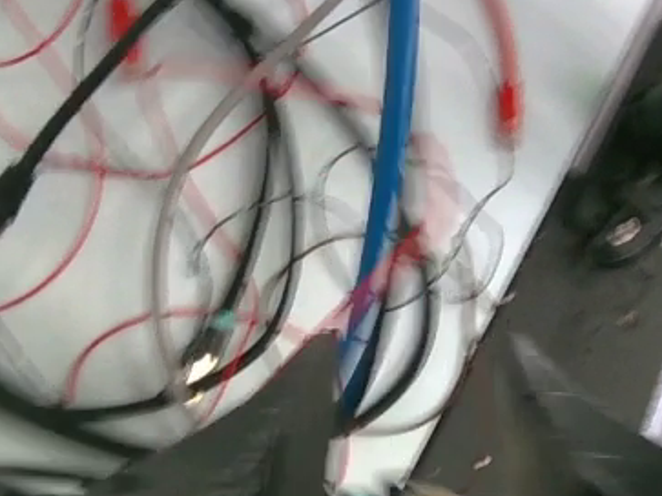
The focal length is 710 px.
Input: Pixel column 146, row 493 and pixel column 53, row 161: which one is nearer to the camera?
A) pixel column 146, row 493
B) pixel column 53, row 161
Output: A
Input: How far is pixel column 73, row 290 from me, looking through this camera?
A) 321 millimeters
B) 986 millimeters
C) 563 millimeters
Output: A
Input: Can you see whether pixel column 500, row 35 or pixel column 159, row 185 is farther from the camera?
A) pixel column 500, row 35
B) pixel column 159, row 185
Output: A
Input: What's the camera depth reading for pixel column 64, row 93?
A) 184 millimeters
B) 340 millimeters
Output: B
